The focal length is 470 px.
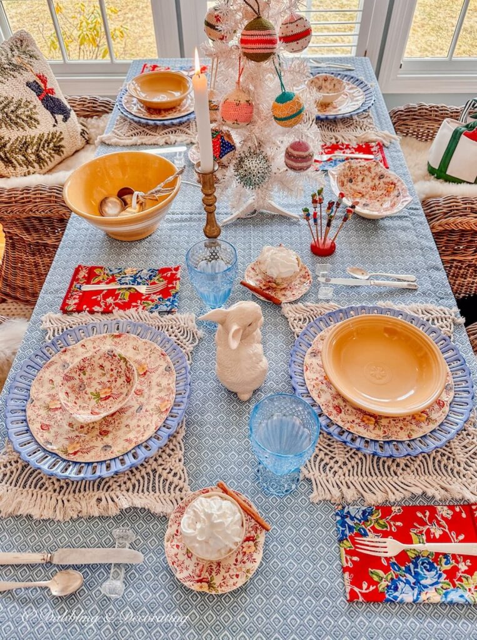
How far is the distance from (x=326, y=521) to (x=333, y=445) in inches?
4.7

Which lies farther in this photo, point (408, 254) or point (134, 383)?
point (408, 254)

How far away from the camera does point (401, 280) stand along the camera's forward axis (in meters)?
1.05

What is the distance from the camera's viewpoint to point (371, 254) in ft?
3.66

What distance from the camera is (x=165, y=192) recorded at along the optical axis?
1.17 meters

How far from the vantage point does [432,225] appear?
4.20 ft

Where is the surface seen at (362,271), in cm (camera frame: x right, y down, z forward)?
(28, -11, 107)

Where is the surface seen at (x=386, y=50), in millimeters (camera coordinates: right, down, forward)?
(705, -1281, 2260)

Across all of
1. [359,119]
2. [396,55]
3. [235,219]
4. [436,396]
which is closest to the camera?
[436,396]

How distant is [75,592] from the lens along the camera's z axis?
0.65 meters

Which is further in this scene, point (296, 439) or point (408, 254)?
point (408, 254)

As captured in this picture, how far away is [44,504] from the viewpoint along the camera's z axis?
0.72 m

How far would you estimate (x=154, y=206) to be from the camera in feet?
3.68

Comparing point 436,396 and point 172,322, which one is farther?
point 172,322

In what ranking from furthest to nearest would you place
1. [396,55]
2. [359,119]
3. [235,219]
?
[396,55] → [359,119] → [235,219]

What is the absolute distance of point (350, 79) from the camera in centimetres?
167

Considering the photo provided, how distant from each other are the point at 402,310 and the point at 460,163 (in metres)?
0.88

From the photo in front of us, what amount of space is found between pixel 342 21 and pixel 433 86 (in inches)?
22.7

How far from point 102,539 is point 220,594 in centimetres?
19

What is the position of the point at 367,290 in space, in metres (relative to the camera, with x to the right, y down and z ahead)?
(0.28, -0.06, 1.04)

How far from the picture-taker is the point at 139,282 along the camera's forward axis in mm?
1070

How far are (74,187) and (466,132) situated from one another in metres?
1.22

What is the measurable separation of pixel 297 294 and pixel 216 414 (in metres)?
0.33
